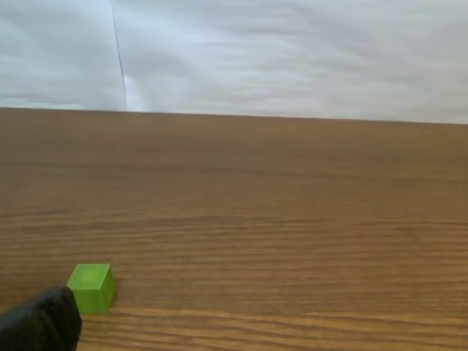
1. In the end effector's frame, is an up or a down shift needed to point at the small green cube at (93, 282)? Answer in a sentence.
Move down.
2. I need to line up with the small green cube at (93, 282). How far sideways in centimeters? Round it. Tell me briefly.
Close to 14 cm left.
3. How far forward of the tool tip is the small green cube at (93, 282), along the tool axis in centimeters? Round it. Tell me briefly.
Something like 15 cm.
